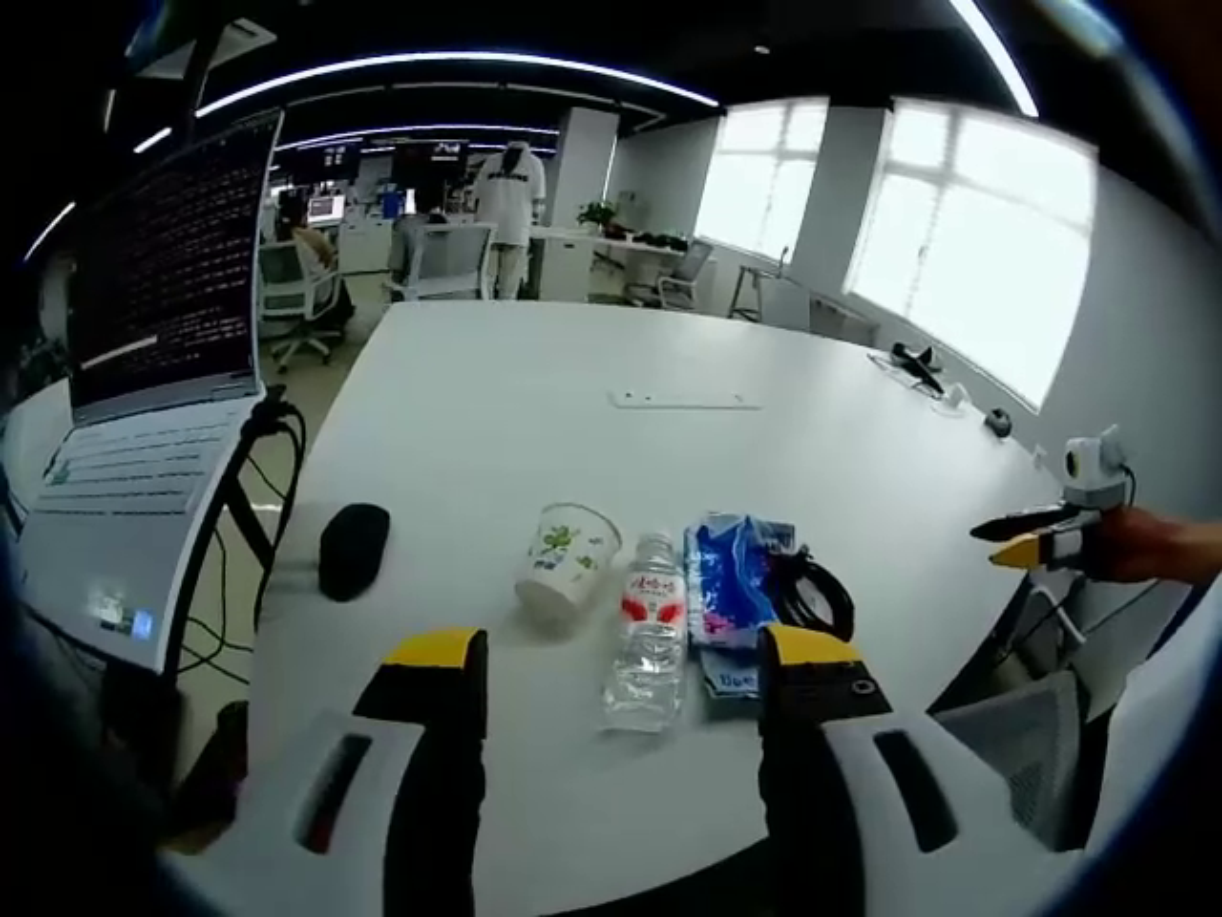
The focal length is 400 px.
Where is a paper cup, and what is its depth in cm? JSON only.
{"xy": [575, 545], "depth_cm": 30.3}
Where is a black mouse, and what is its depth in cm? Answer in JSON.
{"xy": [354, 535], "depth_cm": 29.6}
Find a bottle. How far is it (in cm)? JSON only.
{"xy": [642, 692], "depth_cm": 25.8}
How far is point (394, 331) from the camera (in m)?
0.742
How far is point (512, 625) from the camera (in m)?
0.294
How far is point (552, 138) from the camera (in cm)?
490.0
